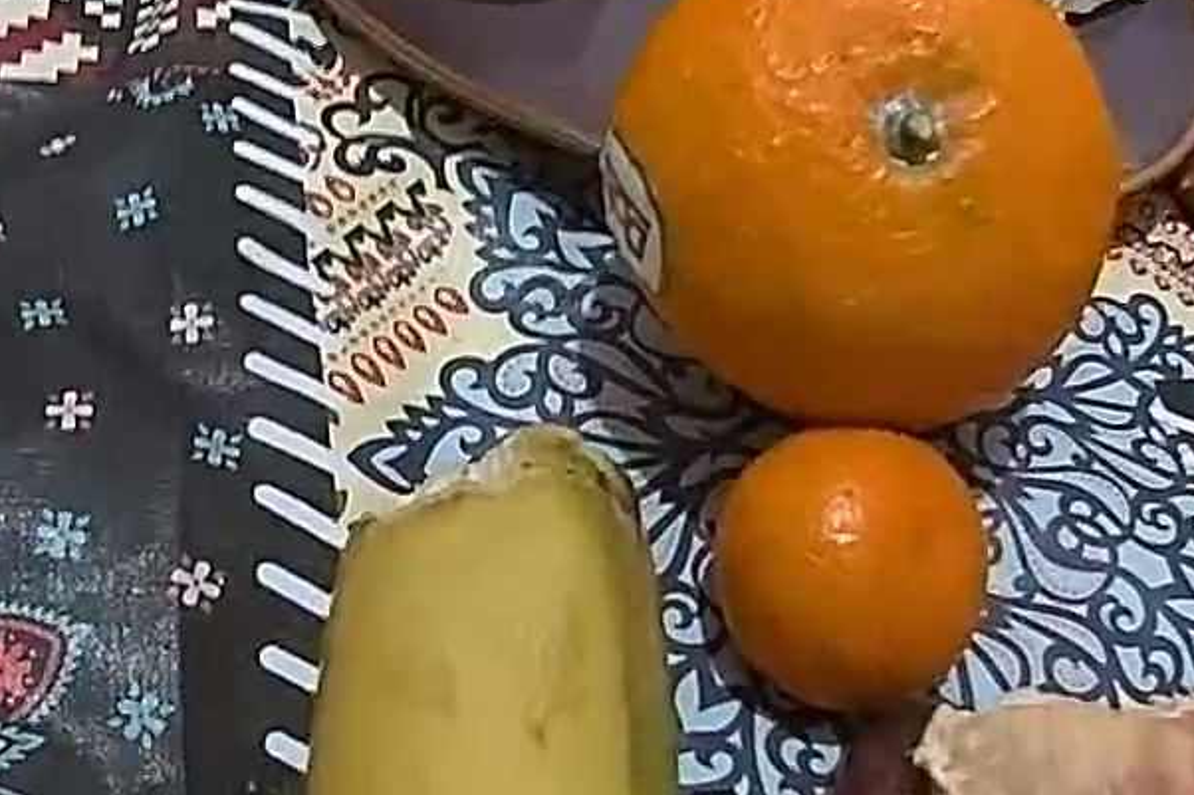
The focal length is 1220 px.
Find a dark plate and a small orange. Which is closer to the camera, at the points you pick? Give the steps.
Dark plate: pixel (526, 34), depth: about 20.1 cm
Small orange: pixel (845, 571), depth: about 12.7 cm
Compare the depths: 12.7 < 20.1
Closer to the camera: small orange
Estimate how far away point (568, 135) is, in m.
0.171
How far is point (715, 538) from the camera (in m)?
0.137
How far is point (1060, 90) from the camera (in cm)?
12.2
